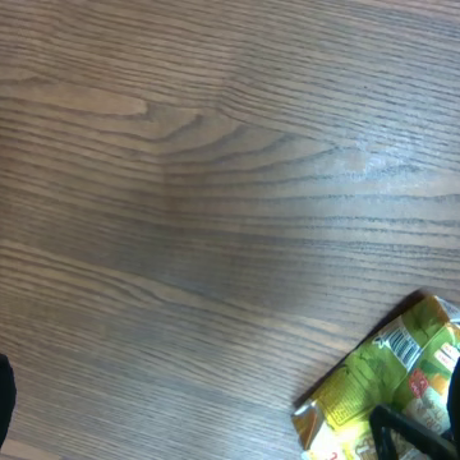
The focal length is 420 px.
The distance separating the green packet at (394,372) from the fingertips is 203 mm.
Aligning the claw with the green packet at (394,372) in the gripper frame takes 107 mm right and 121 mm down.
